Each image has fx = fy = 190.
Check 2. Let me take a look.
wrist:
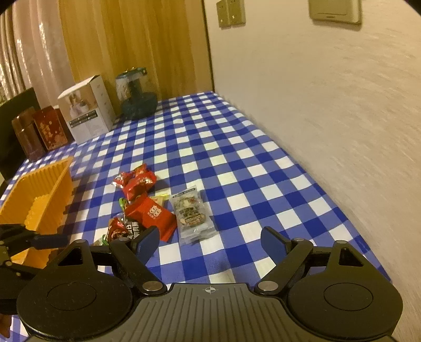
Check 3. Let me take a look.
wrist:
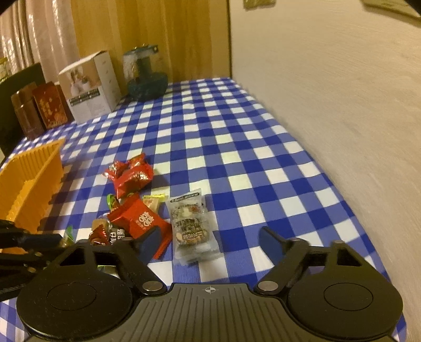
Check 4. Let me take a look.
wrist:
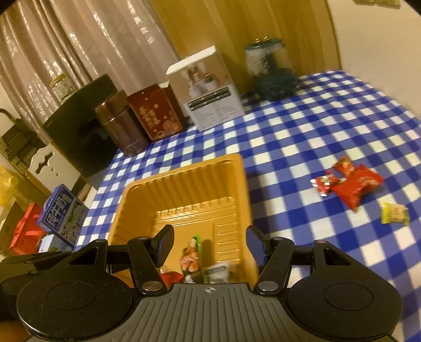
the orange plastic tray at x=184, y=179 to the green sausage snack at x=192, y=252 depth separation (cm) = 7.8
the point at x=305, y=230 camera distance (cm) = 22.9
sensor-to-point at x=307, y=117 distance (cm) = 38.7
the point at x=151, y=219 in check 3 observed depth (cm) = 20.5
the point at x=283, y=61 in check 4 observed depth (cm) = 40.7
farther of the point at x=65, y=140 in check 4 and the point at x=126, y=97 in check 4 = point at x=65, y=140 in check 4
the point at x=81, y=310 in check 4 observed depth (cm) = 3.8
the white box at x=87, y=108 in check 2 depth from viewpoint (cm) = 49.5
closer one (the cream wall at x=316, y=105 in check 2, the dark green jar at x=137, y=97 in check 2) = cream wall
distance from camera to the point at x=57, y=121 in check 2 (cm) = 50.8
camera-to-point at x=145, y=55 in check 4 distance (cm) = 118.7
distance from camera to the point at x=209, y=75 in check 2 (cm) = 68.0
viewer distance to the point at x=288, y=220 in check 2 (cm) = 25.2
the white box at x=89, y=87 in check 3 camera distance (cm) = 43.3
